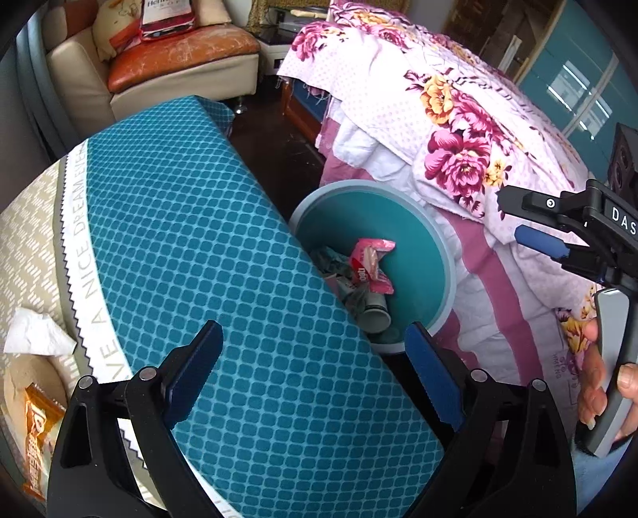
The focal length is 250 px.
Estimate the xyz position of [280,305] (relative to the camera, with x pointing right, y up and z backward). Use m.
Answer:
(-0.025, -0.036, -0.189)

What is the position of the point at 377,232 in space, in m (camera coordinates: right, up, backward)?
(0.112, 0.046, -0.410)

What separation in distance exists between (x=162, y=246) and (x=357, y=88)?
447mm

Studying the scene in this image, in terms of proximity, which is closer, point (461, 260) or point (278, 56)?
point (461, 260)

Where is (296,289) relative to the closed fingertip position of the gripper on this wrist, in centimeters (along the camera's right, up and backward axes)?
(-1.2, 1.0, -6.6)

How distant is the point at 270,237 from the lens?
0.21 meters

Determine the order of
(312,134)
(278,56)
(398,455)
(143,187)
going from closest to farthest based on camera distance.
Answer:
(398,455) < (143,187) < (312,134) < (278,56)

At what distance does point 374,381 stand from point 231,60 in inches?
43.13

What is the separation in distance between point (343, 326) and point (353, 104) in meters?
0.42

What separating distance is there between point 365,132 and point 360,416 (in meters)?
0.47

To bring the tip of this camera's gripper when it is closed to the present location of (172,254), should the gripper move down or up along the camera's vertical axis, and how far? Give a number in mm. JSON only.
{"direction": "up", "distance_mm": 39}

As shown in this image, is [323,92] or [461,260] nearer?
[461,260]

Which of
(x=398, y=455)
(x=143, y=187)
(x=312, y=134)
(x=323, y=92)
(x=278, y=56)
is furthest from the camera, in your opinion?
(x=278, y=56)

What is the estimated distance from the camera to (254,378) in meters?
0.16

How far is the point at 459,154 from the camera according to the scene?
311 mm

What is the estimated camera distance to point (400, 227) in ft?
1.24

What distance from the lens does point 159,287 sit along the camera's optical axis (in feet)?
0.58

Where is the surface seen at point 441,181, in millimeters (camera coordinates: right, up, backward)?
(201, 122, -332)

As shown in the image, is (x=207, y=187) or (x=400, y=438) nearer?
(x=400, y=438)

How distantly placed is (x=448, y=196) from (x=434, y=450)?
0.34 metres

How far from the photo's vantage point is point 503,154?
0.27 meters

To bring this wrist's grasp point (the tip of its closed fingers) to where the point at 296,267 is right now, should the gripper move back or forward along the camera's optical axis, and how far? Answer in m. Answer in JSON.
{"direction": "forward", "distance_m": 0.073}

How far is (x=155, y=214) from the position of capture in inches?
7.97

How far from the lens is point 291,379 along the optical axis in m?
0.17

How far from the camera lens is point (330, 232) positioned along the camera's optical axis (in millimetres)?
409

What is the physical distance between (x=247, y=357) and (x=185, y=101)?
373 millimetres

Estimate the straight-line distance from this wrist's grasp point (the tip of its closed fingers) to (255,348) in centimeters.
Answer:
6.7
